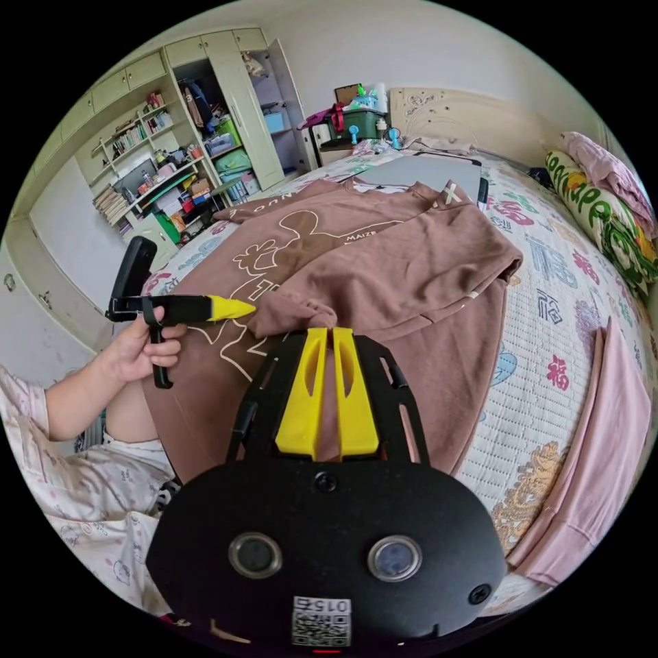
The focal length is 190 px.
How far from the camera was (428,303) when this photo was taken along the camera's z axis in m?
0.286

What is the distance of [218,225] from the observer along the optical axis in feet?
2.856

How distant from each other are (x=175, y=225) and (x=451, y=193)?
363.7 cm

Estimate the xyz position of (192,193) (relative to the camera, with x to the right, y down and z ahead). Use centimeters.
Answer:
(-213.1, -219.8, 207.2)

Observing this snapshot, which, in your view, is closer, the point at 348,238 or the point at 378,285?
the point at 378,285

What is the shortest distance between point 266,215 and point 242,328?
22.27 inches

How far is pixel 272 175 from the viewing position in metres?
2.633

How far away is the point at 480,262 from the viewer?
11.88 inches

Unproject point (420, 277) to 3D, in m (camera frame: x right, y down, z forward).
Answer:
(0.166, -0.105, 0.323)

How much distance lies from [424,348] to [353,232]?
348mm

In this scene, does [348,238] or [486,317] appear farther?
[348,238]

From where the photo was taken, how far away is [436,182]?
0.621 meters

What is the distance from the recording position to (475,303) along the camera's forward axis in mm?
291

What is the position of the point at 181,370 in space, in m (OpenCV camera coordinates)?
(-0.318, 0.075, 0.341)

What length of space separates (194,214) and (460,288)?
12.679 feet

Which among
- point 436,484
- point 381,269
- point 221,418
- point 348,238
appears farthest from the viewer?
point 348,238

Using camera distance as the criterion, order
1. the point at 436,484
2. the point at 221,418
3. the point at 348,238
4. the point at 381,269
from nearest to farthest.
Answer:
the point at 436,484 < the point at 221,418 < the point at 381,269 < the point at 348,238

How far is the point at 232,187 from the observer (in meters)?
2.290

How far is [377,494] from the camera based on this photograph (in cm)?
4.2

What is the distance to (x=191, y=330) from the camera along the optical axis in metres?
0.401

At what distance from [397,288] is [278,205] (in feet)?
2.525

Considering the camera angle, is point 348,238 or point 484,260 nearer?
point 484,260

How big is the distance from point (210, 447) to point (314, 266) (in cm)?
37.6
